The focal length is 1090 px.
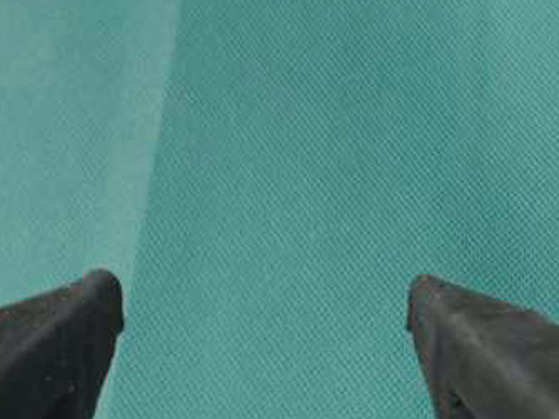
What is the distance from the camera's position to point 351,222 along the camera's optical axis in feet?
0.900

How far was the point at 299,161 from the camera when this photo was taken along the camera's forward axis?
0.918 feet

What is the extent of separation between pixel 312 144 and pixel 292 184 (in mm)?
12

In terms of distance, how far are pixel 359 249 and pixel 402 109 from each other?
0.133 ft

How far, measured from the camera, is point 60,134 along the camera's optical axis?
0.282 meters

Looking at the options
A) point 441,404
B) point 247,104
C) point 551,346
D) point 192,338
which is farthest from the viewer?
point 247,104

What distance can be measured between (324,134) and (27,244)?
81mm

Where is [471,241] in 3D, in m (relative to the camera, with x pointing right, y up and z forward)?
(0.048, -0.008, 0.273)

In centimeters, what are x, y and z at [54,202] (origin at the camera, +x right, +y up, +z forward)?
(-5.7, 0.2, 27.5)

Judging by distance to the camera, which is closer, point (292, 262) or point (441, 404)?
point (441, 404)

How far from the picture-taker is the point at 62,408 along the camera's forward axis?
5.17 inches

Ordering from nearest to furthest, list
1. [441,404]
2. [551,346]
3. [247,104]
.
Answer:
[551,346], [441,404], [247,104]

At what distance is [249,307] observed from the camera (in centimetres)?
26.6

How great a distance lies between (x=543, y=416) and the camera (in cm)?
10.1

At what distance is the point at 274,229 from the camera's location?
27.4cm

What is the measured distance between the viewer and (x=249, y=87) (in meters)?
0.287

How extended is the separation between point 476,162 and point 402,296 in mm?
41

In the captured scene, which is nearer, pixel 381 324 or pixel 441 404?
pixel 441 404

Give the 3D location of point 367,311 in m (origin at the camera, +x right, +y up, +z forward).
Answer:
(0.022, -0.025, 0.266)

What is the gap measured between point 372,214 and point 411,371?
0.041m

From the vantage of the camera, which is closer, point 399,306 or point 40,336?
point 40,336

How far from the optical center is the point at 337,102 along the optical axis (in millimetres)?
286

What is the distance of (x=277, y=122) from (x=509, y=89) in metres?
0.062
